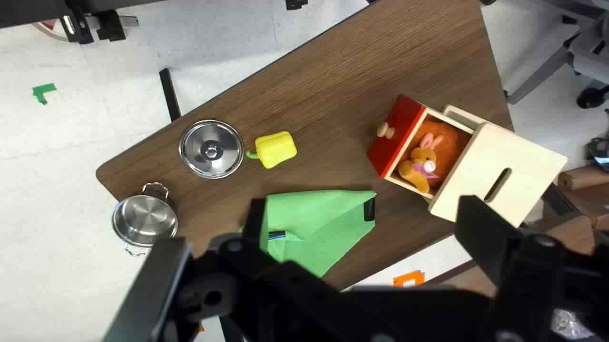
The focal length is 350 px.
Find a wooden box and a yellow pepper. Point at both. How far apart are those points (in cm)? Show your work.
Wooden box: at (504, 171), depth ≈ 47.5 cm
Yellow pepper: at (276, 149), depth ≈ 54.6 cm
Gap across the image ≈ 31.8 cm
Depth gap = 54.6 - 47.5 = 7.1 cm
Total distance = sqrt(gap across the image^2 + depth gap^2) = sqrt(31.8^2 + 7.1^2) = 32.6 cm
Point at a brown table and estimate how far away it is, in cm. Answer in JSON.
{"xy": [328, 109], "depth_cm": 55.0}
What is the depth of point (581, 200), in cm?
134.5
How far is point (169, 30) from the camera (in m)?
1.106
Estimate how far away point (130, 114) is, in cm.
122.2
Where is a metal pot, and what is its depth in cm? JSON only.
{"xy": [145, 220], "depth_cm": 58.9}
